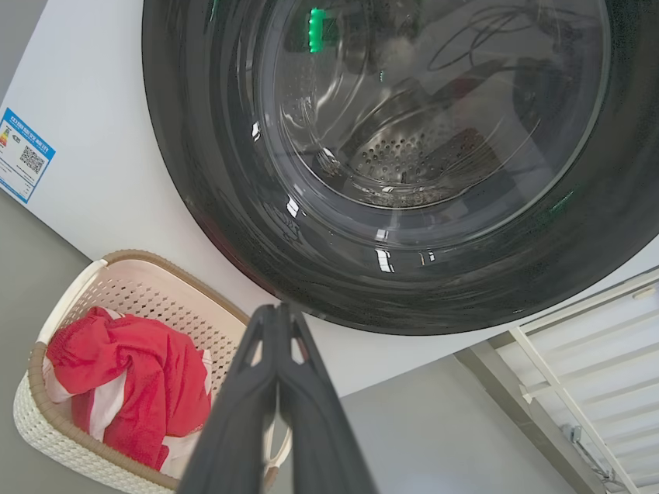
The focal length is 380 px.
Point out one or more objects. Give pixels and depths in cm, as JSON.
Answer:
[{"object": "basket", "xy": [56, 434], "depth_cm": 27.2}, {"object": "door", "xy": [227, 171], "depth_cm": 35.1}]

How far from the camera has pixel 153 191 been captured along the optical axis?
40.0 centimetres

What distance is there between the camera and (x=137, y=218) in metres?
0.422

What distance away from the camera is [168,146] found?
33.6cm

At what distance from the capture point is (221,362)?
47.8cm

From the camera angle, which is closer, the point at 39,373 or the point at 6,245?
the point at 39,373

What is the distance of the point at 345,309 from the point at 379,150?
0.171 metres

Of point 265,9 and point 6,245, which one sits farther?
point 6,245

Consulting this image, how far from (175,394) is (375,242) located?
0.257 metres

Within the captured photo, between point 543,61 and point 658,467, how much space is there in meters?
1.993

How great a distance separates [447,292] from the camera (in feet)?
1.307

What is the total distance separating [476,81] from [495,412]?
1.479m

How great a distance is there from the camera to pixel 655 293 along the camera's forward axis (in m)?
1.266

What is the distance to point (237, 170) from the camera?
352mm

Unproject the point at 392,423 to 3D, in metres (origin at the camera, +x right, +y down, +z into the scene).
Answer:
(0.146, 0.414, 0.899)

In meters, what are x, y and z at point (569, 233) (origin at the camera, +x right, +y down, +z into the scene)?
(0.213, -0.011, 0.357)

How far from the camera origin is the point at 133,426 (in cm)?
32.7

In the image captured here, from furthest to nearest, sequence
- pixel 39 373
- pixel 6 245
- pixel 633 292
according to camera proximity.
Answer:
pixel 633 292 → pixel 6 245 → pixel 39 373
